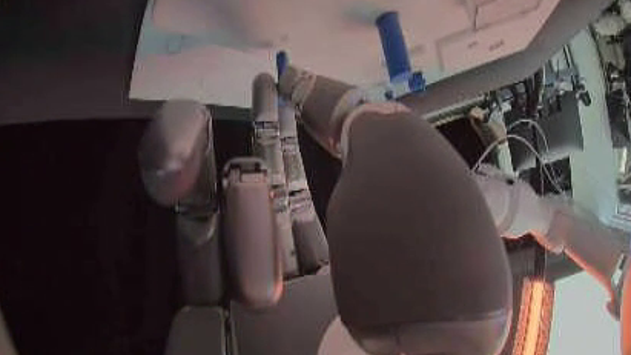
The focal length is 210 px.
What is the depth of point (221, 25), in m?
0.112
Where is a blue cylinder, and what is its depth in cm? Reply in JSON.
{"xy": [390, 33], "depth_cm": 12.5}
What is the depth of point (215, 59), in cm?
14.2
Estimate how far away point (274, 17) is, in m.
0.123
